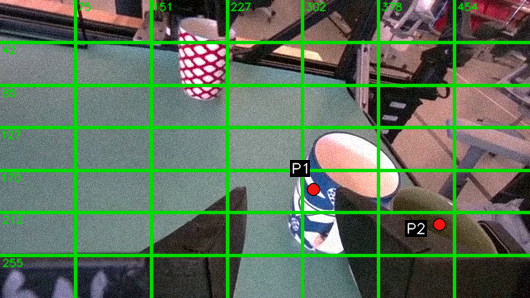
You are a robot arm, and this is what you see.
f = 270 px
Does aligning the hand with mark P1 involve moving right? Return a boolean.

True

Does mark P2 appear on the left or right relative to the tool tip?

Right.

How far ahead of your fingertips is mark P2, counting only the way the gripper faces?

125 millimeters.

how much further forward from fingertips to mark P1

112 millimeters.

